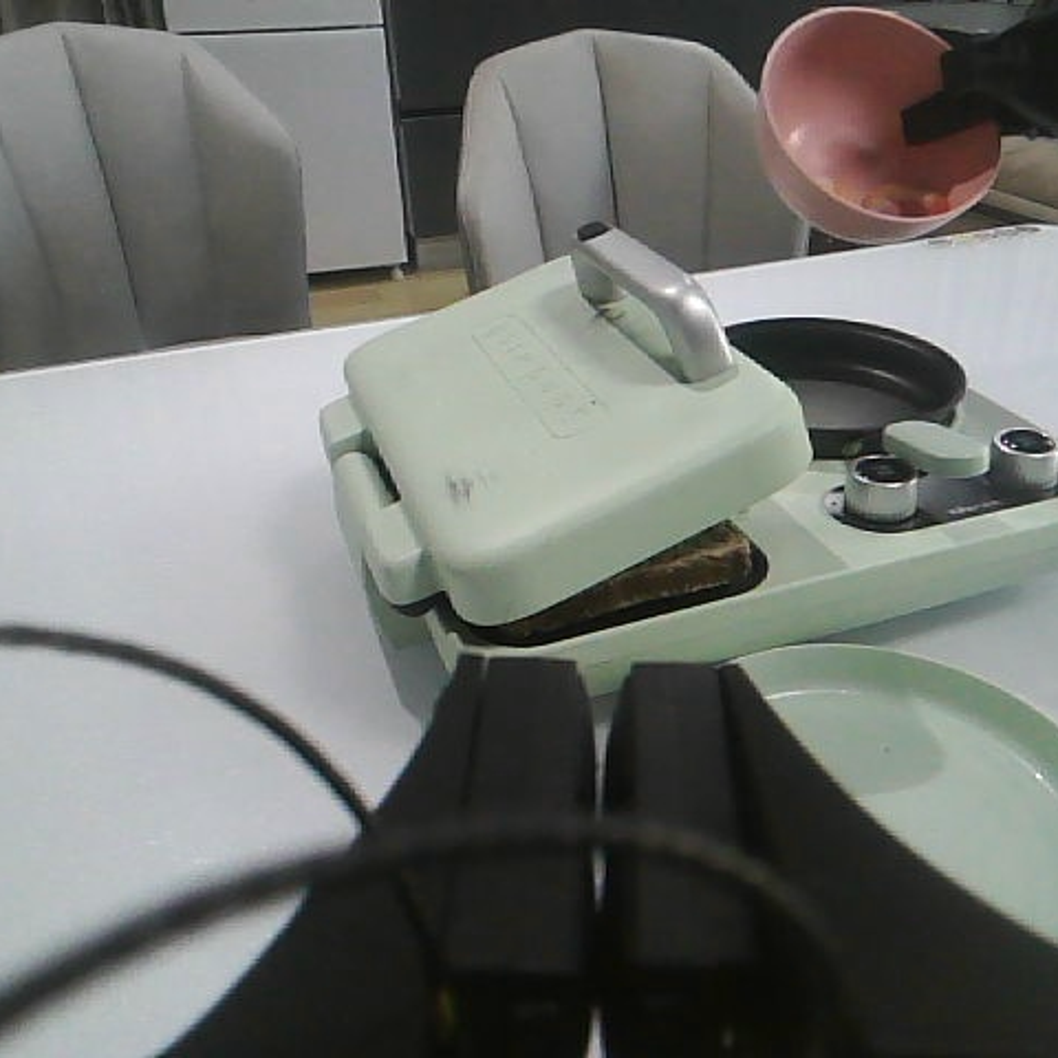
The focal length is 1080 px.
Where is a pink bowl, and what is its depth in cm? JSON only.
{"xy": [845, 67], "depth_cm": 58.2}
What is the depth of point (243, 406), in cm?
77.7
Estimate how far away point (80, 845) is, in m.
0.421
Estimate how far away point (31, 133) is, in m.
1.496
